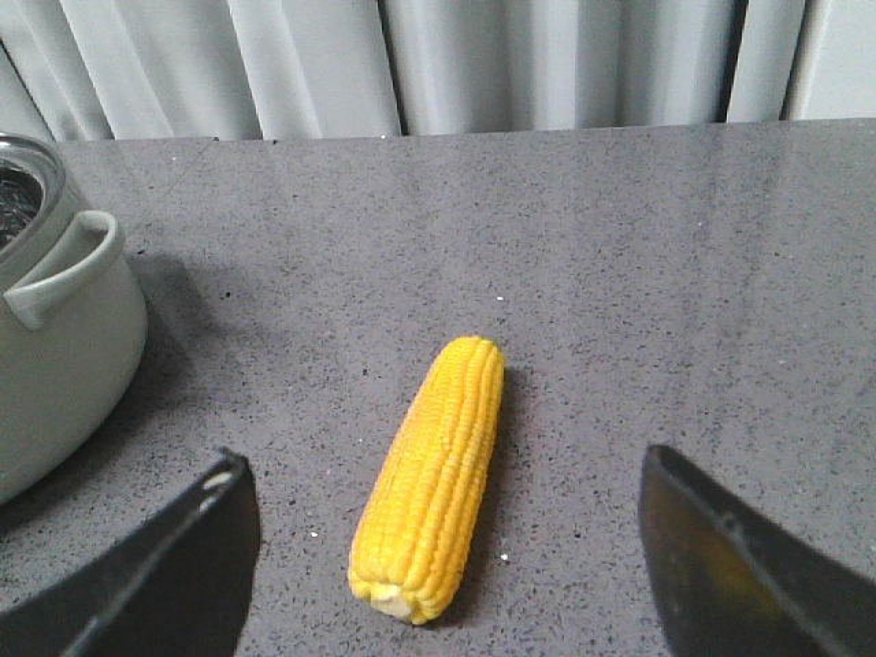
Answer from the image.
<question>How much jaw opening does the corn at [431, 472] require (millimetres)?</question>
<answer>49 millimetres</answer>
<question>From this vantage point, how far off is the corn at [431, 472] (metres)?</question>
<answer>Approximately 0.305 metres.</answer>
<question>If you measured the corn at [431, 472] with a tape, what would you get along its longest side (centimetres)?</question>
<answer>Estimated 15.3 centimetres.</answer>
